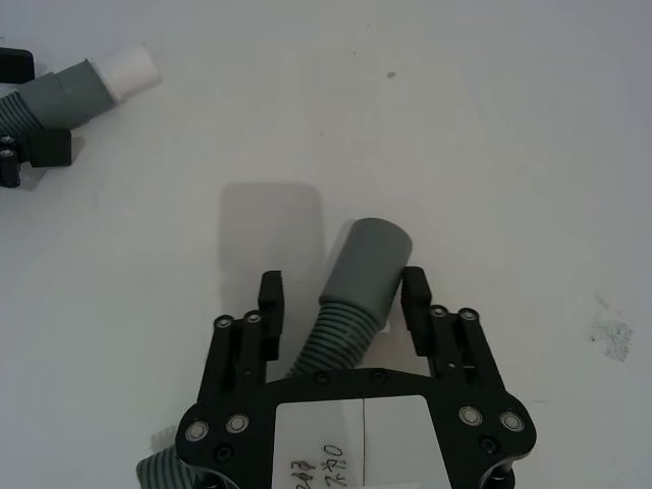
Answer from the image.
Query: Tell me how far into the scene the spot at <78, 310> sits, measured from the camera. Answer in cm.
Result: 17.6
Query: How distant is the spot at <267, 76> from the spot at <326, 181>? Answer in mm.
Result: 77
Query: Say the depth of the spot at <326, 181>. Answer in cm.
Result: 20.1
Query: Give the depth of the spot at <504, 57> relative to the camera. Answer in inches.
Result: 9.3
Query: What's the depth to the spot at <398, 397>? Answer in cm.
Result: 11.1
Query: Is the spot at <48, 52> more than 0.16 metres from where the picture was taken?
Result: Yes
